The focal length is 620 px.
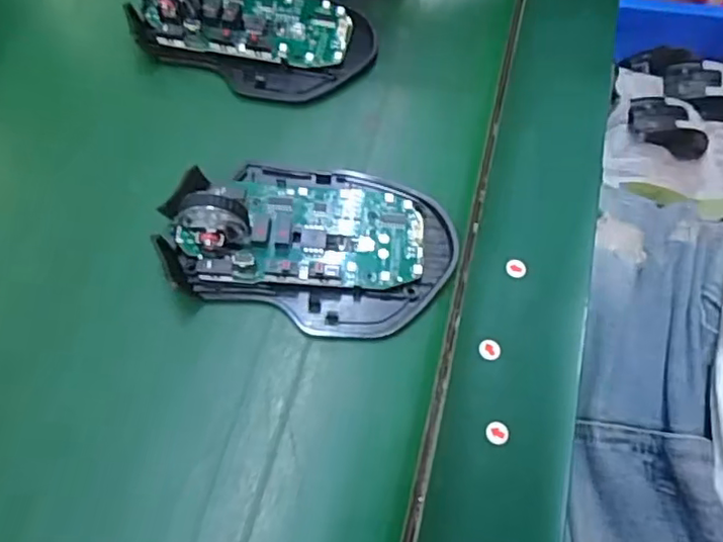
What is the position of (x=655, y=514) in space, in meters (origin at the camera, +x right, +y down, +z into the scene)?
(0.175, 0.145, 0.365)

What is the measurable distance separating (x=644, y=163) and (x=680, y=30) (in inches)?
8.55

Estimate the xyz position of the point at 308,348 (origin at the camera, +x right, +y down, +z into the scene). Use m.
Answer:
(-0.020, 0.030, 0.242)

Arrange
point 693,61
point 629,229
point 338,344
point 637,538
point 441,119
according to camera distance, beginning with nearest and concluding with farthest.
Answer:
point 338,344
point 441,119
point 637,538
point 629,229
point 693,61

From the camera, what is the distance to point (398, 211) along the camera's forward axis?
0.263m

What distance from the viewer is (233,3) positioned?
309 mm

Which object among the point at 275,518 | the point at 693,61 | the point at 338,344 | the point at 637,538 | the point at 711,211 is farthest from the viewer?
the point at 693,61

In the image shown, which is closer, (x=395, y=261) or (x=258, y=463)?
(x=258, y=463)

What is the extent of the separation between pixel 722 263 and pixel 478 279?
260 millimetres

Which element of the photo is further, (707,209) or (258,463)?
(707,209)

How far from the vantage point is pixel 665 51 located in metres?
0.814

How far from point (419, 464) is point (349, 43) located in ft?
0.659

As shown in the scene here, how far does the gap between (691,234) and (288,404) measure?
1.137 ft

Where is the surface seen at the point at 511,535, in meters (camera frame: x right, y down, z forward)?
(0.052, 0.092, 0.215)

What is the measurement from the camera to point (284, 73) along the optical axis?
0.982ft

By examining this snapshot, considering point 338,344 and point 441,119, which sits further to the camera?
point 441,119

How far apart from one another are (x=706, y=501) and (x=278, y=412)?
27.0 centimetres

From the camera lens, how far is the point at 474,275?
10.19 inches

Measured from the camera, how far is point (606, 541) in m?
0.376

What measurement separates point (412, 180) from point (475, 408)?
0.352 ft

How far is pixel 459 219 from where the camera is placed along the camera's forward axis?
27.9 cm

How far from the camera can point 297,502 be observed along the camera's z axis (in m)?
0.214

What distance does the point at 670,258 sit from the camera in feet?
1.418
